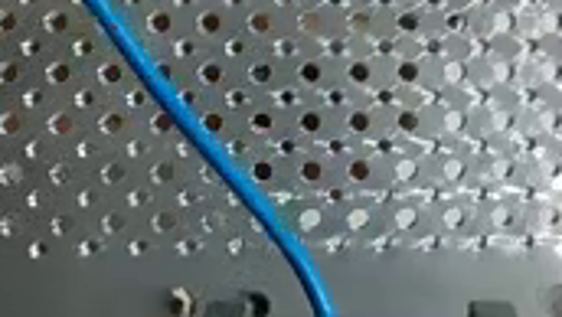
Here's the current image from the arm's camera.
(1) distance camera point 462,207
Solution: 403 mm
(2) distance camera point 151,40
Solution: 403 mm
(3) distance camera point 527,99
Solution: 403 mm
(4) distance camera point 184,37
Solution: 402 mm
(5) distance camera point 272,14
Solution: 402 mm
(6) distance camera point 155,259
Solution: 404 mm
